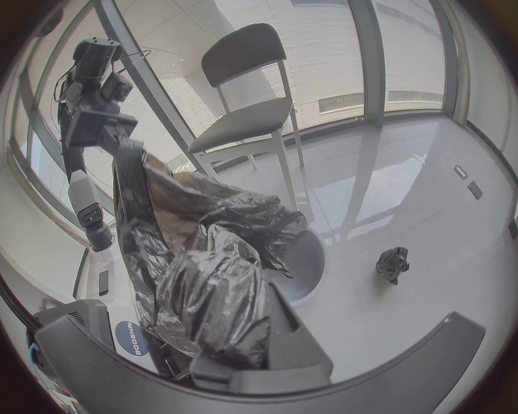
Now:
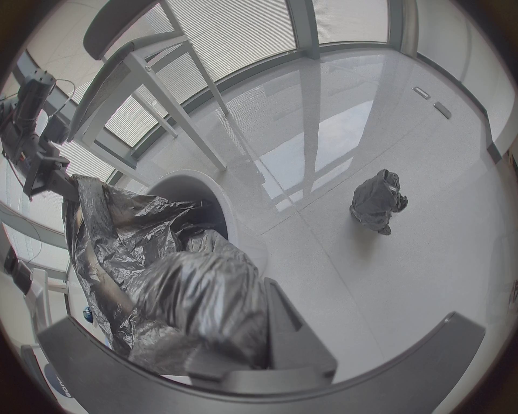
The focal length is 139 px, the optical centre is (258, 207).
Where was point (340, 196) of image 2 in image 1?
[372, 253]
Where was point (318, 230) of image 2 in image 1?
[352, 272]
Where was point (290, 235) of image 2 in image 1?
[334, 271]
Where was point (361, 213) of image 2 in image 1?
[382, 267]
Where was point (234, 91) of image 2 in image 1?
[308, 144]
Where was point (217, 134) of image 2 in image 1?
[293, 180]
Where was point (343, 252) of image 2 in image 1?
[365, 291]
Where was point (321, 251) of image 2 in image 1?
[351, 286]
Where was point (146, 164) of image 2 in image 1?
[224, 181]
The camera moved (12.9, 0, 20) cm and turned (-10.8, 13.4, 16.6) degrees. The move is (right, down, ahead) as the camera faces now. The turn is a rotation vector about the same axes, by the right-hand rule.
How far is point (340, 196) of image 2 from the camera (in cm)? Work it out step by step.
Same point in image 1: (372, 253)
Lens distortion: too large to triangulate
Estimated depth ≈ 33.9 cm
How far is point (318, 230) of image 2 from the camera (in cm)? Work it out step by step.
Same point in image 1: (352, 272)
Lens distortion: too large to triangulate
Estimated depth ≈ 33.0 cm
